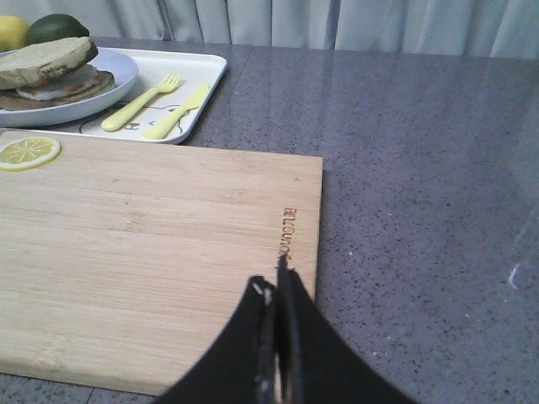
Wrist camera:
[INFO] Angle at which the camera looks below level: 38°
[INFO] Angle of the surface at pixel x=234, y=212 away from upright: 89°
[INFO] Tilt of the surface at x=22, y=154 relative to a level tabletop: 1°
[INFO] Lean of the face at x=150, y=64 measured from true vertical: 88°
